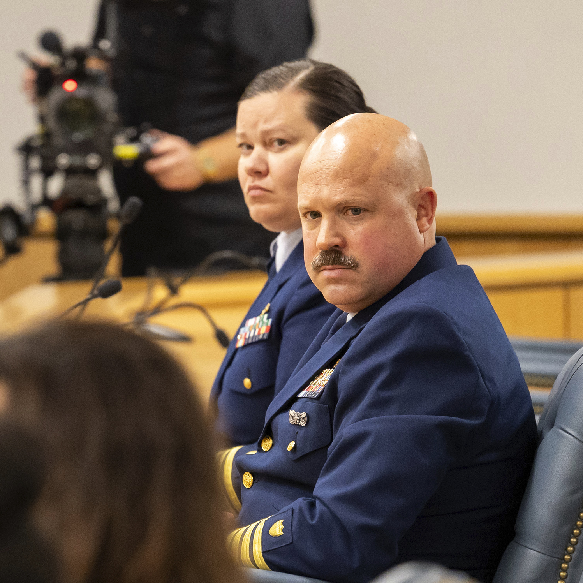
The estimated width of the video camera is 0.21 meters.
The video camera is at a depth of 4.17 meters.
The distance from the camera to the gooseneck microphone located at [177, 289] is 3.66 meters.
